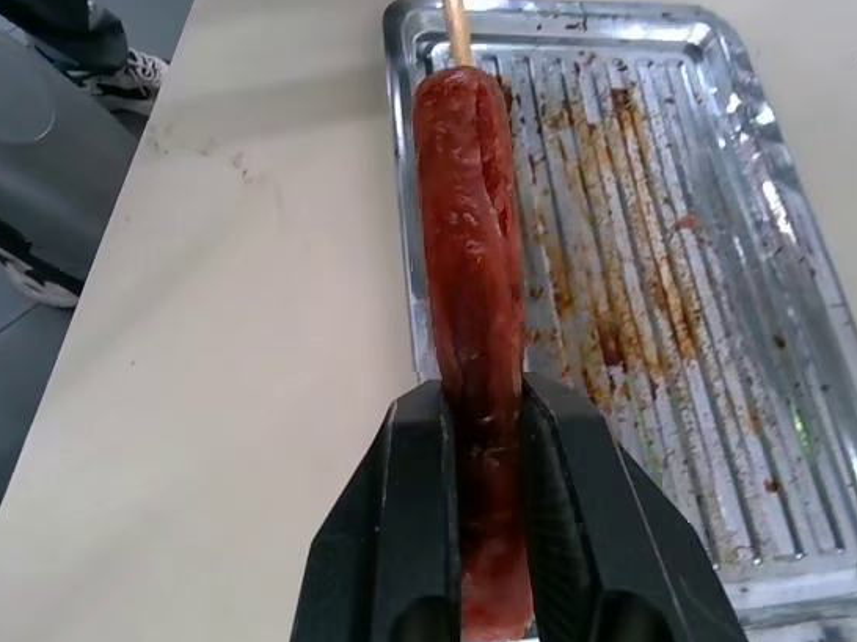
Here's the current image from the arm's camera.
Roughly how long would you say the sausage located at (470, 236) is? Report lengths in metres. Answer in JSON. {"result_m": 0.093}
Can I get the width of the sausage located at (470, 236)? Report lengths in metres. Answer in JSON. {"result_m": 0.012}
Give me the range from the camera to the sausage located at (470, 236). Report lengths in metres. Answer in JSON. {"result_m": 0.091}
